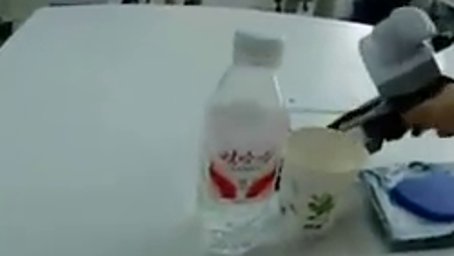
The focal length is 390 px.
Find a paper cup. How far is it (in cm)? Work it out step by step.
Pixel: (324, 158)
Endpoints: (314, 233), (329, 129)
Apparent span = sqrt((329 - 314)^2 + (233 - 129)^2) = 105 px
True span: about 9.0 cm
Distance = focal length * true span / apparent span = 390 * 9.0 / 105 = 33.4 cm
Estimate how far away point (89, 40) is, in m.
0.638
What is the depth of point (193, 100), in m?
0.505
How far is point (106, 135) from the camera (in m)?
0.409
